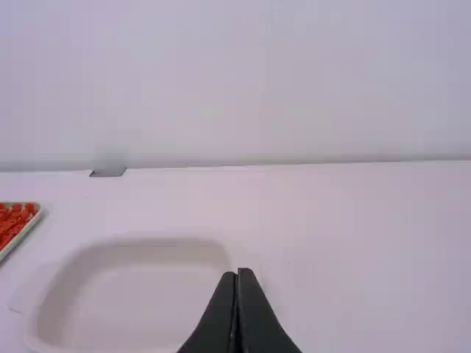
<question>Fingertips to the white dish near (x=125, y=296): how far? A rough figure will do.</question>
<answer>0.27 metres</answer>
